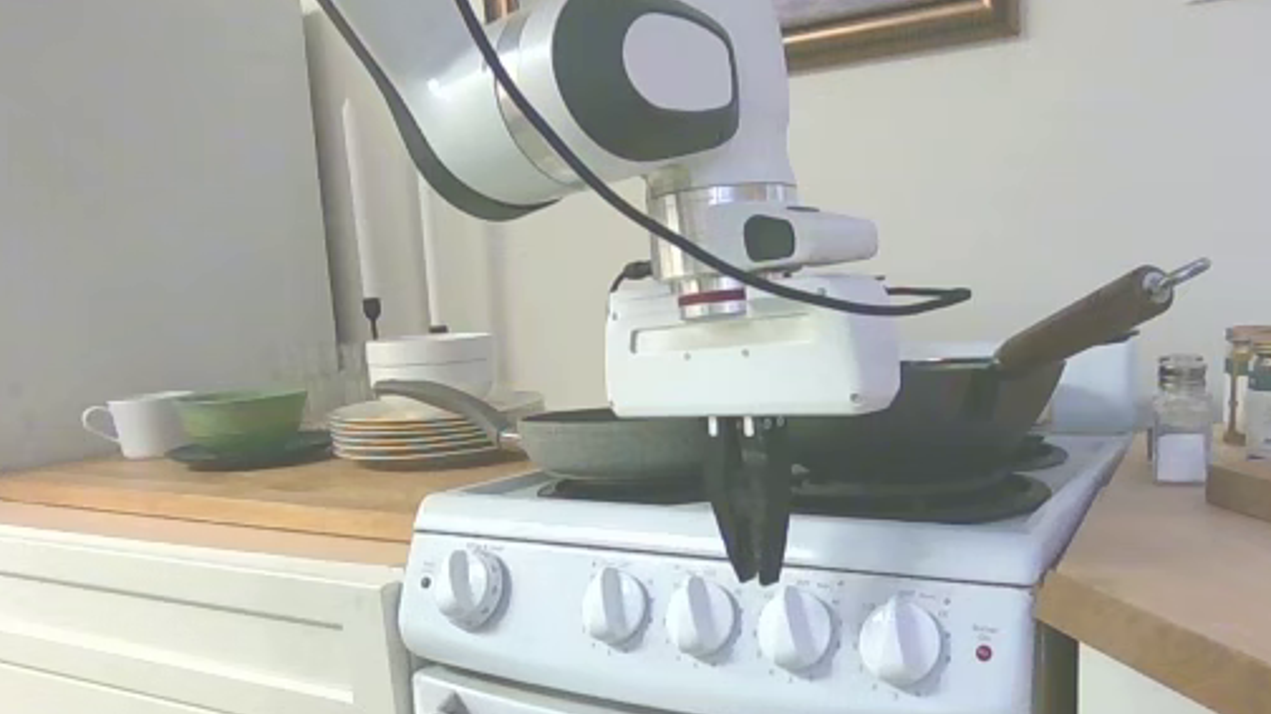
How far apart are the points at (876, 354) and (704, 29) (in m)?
0.180
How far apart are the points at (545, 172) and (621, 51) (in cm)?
7.6
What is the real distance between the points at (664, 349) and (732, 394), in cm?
5.9
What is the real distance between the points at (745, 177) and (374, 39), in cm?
20.0
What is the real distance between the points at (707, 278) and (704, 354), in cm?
4.8
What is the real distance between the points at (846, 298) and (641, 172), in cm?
11.8
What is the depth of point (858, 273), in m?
0.519
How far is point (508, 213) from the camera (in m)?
0.561
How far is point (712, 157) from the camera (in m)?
0.523
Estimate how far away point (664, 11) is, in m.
0.468
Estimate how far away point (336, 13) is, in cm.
50.3
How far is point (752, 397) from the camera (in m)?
0.553
